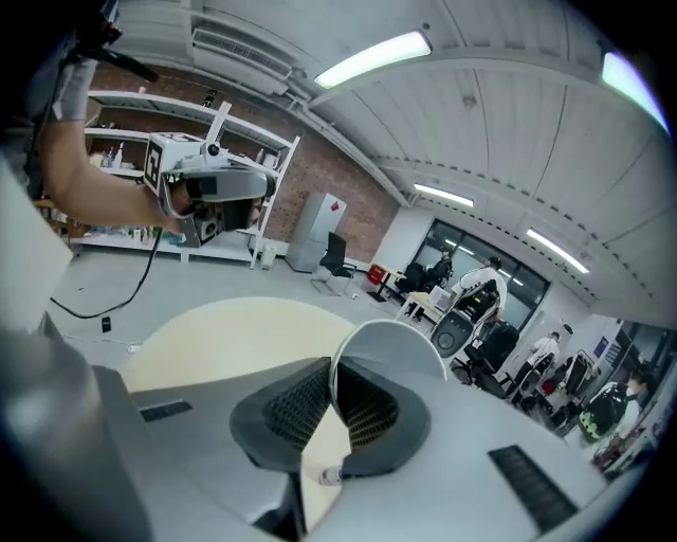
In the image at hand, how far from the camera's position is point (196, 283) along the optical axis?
1.49 m

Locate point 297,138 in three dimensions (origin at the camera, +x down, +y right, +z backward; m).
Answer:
(-1.788, -0.479, -1.681)

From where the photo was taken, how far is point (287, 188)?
100.12 inches

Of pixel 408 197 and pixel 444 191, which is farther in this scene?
pixel 408 197

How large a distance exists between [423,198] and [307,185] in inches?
131.50

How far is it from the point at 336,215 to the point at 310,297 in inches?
60.05

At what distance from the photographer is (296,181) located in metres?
2.57

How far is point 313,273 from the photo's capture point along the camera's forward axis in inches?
126.65

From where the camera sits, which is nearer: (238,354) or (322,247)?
(238,354)

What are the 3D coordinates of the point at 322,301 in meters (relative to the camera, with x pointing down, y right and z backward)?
(0.400, -0.194, -2.444)

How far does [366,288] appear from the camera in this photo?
12.756 ft

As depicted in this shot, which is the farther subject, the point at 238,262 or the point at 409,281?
the point at 409,281

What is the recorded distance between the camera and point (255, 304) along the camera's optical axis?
624 mm

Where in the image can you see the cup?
(394, 342)

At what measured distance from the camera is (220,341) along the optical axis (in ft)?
1.39

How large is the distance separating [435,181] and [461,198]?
0.89 meters

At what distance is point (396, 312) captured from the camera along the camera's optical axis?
3.35m

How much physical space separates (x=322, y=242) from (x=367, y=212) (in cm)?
182.5
